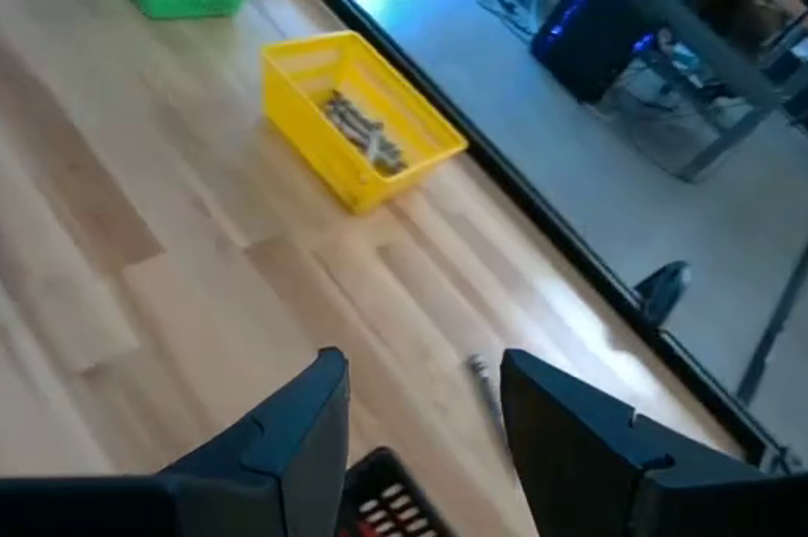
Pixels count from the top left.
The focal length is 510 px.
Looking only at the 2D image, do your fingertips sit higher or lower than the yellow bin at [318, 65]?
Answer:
lower
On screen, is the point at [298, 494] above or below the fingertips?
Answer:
below
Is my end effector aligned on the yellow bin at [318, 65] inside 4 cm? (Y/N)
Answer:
N
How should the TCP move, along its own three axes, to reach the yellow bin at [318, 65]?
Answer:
left 7.1 cm; up 7.9 cm; forward 38.9 cm
